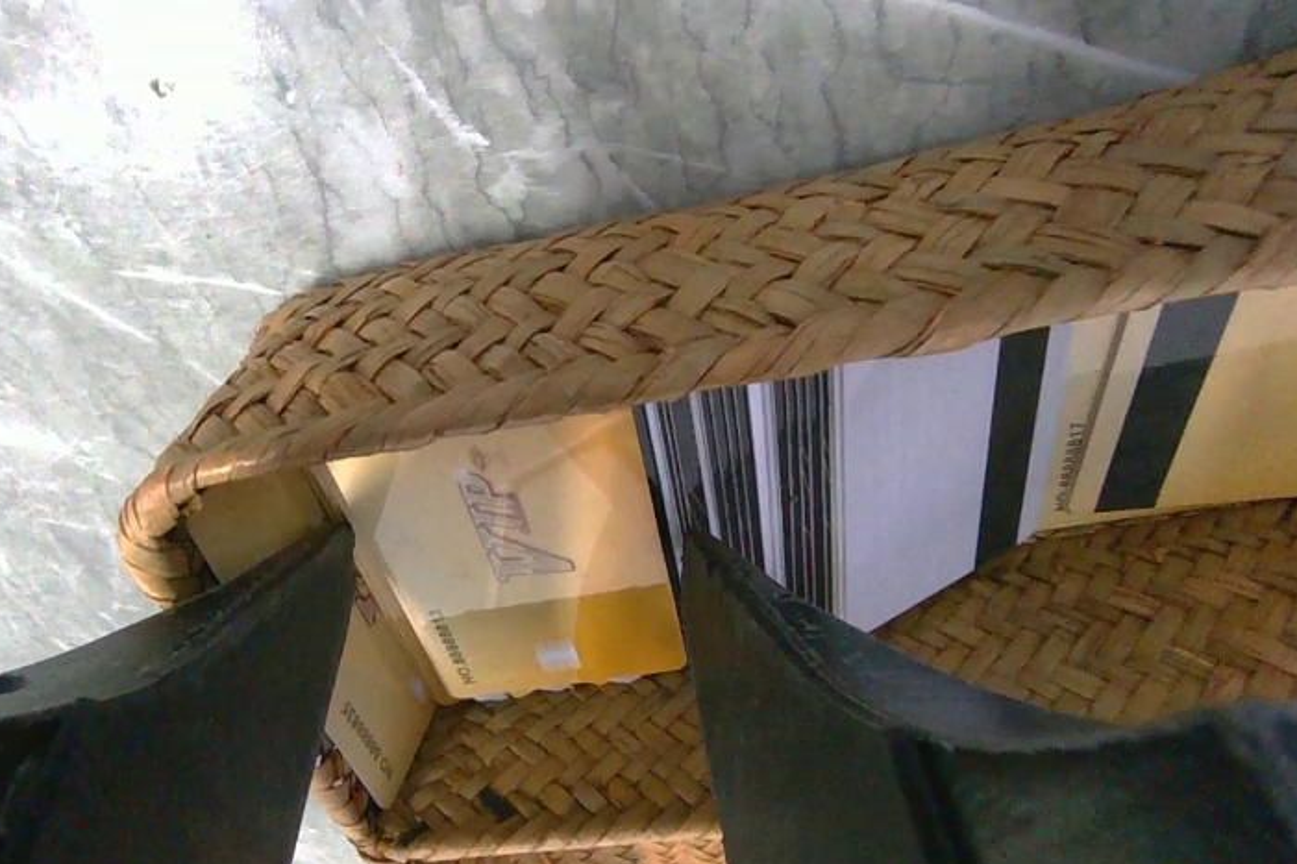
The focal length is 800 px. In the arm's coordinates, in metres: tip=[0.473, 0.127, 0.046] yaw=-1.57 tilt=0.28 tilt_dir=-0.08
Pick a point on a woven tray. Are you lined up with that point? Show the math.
Woven tray: pixel (1127, 208)
Where the gripper would land: (513, 512)
Offset right in the picture ≈ 0.079 m
Offset up in the picture ≈ 0.069 m
Picture right, in the arm's axes = (cos(yaw), sin(yaw)) = (cos(-1.57), sin(-1.57)) = (0.001, -1.000)
Picture up, in the arm's axes = (-sin(yaw), cos(yaw)) = (1.000, 0.001)
Move = offset right × picture right + offset up × picture up = 0.079 × (0.001, -1.000) + 0.069 × (1.000, 0.001) = (0.069, -0.079) m
Goal = tip + move = (0.473, 0.127) + (0.069, -0.079) = (0.542, 0.048) m
Length of the move = √(0.069² + (-0.079)²) = 0.105 m
Lined up (within 0.02 m)? 0.105 ≥ 0.02, so no
